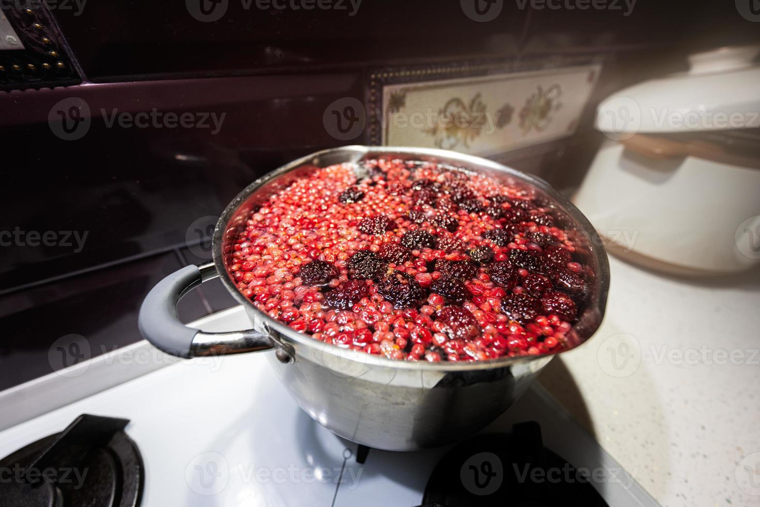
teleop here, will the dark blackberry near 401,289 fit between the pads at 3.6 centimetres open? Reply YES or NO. YES.
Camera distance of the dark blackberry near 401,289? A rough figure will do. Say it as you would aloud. Twenty-four centimetres.
